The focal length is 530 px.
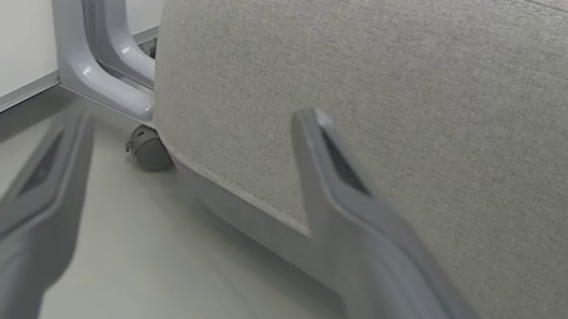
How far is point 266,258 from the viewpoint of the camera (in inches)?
22.74

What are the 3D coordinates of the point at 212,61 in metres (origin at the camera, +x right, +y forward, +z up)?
(-0.057, 0.418, 0.079)

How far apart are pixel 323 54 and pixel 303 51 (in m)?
0.016

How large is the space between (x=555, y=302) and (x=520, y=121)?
11.6cm

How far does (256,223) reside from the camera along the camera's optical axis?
493 mm

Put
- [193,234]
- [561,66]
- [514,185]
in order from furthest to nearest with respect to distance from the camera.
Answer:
[193,234], [514,185], [561,66]

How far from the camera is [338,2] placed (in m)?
0.346

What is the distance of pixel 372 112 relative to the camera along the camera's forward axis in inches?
14.04

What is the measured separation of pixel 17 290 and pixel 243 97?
350mm

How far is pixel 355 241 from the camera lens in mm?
74

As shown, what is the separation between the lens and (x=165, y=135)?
505 mm

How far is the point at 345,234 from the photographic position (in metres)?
0.077

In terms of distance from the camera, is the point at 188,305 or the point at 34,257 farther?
the point at 188,305

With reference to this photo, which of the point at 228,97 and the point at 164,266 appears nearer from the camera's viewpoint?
the point at 228,97

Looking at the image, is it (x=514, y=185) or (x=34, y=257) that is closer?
(x=34, y=257)

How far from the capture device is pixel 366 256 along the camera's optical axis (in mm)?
71

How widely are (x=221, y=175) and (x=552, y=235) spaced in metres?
0.253

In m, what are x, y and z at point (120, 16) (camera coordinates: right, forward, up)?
(-0.229, 0.706, 0.202)

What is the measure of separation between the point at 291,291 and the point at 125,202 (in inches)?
8.44

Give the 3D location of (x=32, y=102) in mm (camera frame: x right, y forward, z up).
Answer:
(-363, 721, 80)

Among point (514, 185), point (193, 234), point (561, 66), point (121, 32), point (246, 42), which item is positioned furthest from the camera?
point (121, 32)

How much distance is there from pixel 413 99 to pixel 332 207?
273mm

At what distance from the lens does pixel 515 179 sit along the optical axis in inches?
12.84
